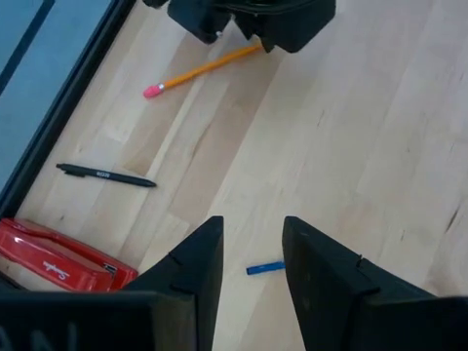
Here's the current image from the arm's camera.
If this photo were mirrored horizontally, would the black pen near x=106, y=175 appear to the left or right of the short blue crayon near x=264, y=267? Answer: right
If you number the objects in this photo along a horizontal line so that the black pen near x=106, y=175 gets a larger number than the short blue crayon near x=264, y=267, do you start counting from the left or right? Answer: right
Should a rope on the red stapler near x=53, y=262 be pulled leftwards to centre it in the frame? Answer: no
